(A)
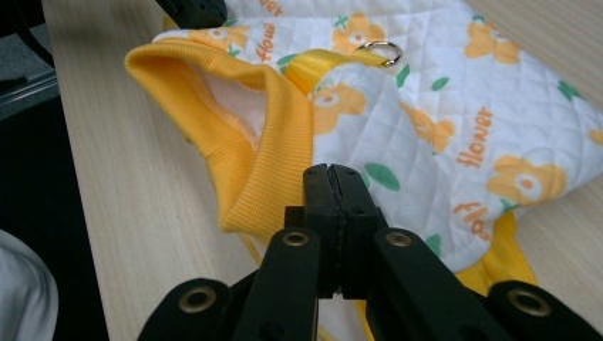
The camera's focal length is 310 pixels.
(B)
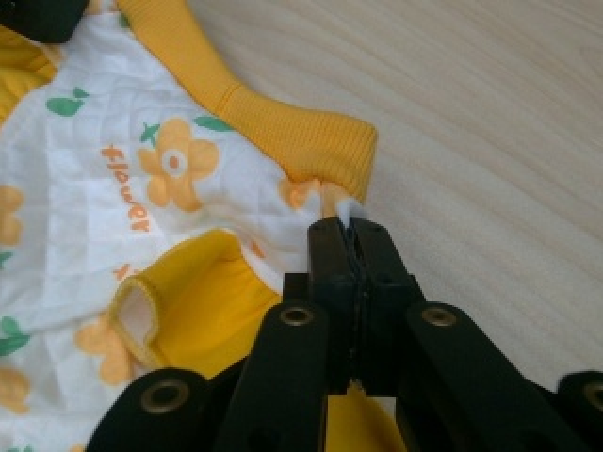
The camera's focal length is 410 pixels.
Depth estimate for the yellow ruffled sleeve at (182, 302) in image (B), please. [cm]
The range from the camera to the yellow ruffled sleeve at (182, 302) in image (B) is 10.2 cm.
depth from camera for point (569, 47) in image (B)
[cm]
The z-distance from the camera to point (569, 47) in image (B) is 16.3 cm.
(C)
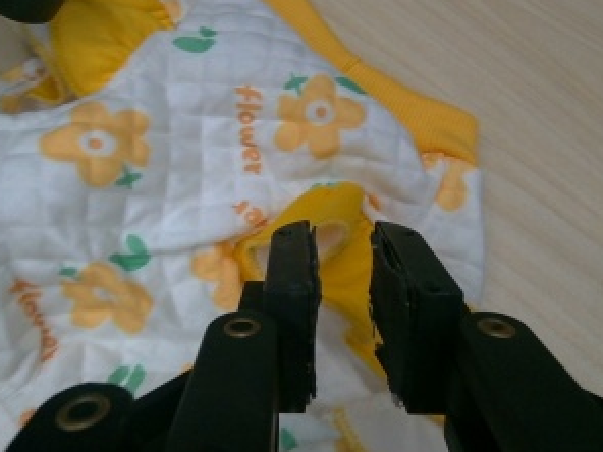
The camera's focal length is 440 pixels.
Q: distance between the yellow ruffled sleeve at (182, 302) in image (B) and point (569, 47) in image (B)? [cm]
Measured point to point, the yellow ruffled sleeve at (182, 302) in image (B) and point (569, 47) in image (B) are 17.6 cm apart.
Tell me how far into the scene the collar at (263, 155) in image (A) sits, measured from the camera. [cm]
The depth of the collar at (263, 155) in image (A) is 9.8 cm.
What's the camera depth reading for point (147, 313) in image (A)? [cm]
The depth of point (147, 313) in image (A) is 13.7 cm.
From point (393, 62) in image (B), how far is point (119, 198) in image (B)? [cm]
The straight-line distance between point (393, 62) in image (B) and point (119, 198) in image (B) is 11.7 cm.
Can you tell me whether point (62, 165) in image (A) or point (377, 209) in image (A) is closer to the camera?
Depth-wise, of point (62, 165) in image (A) and point (377, 209) in image (A), the nearer is point (377, 209) in image (A).
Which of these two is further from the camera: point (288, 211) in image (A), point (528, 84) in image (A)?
Seen from the camera, of point (288, 211) in image (A) and point (528, 84) in image (A) the further one is point (528, 84) in image (A).
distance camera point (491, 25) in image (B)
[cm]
The depth of point (491, 25) in image (B) is 16.9 cm.
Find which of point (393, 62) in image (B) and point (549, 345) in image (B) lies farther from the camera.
From the camera's viewpoint, the farther of point (393, 62) in image (B) and point (549, 345) in image (B) is point (393, 62) in image (B).
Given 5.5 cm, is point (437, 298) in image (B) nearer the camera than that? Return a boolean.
False
